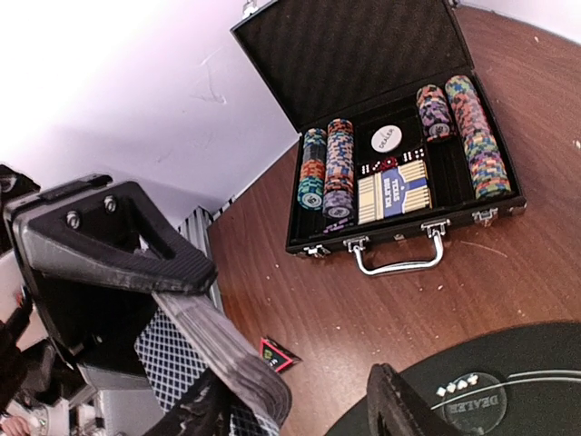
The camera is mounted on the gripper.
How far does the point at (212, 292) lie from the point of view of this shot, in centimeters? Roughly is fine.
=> 51 cm
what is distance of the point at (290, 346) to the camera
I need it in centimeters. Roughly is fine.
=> 37 cm
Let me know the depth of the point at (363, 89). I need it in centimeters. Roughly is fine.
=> 42 cm
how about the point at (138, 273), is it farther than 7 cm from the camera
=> Yes
